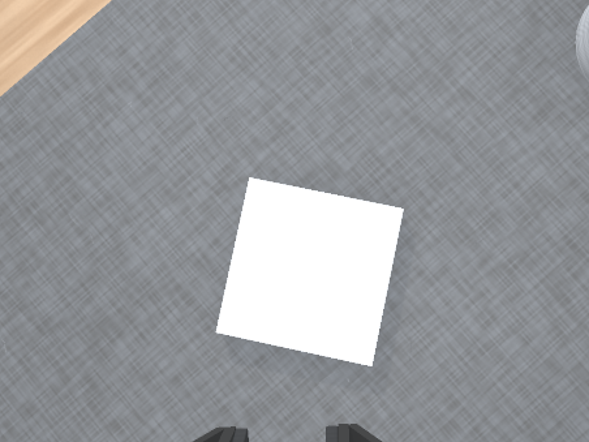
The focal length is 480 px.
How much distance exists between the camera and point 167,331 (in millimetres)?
183

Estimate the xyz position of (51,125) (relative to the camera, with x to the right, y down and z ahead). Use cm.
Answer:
(-9.2, -3.6, 19.3)

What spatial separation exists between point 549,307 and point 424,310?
0.045 metres

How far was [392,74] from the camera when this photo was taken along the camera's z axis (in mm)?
177

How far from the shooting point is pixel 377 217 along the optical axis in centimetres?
16.8

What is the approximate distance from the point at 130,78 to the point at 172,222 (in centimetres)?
5.8

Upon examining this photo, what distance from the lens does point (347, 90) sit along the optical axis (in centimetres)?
17.9

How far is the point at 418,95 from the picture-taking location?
0.175 metres

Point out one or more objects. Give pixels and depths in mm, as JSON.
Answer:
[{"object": "tile", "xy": [310, 271], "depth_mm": 170}]

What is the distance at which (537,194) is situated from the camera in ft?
0.550

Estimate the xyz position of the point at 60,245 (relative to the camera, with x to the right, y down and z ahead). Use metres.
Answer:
(-0.088, 0.009, 0.190)

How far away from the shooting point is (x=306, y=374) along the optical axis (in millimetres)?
175

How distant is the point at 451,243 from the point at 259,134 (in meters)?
0.082

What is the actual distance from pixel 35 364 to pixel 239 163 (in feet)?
0.349

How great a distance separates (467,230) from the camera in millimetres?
170
